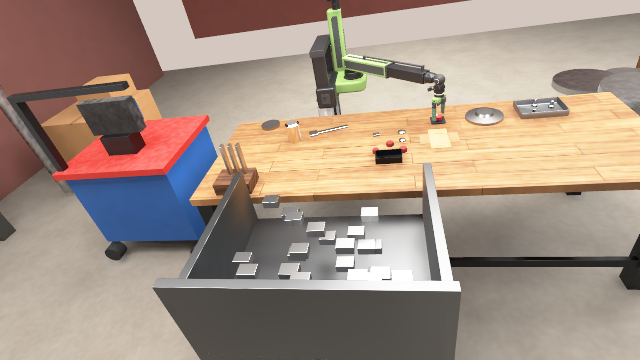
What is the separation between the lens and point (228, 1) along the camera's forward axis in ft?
30.397

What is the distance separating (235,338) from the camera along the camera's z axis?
1.422 meters

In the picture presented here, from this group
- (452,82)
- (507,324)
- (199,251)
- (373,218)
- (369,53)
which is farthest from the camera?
(369,53)

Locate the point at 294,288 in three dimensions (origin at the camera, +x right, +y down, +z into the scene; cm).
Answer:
(-8.3, 35.3, 118.3)

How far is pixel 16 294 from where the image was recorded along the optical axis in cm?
298.0

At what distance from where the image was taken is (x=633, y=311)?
6.776 feet

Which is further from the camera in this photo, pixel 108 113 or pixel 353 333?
pixel 108 113

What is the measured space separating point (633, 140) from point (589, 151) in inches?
10.34

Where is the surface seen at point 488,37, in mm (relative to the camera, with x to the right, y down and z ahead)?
(2885, -2440, 6218)

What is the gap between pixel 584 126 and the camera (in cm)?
218.6

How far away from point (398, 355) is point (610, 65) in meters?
5.177

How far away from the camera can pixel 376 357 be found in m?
1.363

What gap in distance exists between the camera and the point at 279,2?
29.901 ft

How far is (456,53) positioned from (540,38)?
1335 mm

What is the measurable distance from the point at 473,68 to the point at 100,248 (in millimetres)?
5143

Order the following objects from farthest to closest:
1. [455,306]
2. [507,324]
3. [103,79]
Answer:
[103,79] → [507,324] → [455,306]

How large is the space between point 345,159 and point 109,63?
219.74 inches

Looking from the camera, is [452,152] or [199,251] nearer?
[199,251]

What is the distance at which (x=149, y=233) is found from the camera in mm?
2921

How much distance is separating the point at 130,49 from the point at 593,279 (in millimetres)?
7361

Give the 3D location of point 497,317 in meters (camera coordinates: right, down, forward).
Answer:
(1.058, 0.820, 2.165)

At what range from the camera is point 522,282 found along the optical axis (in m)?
2.327
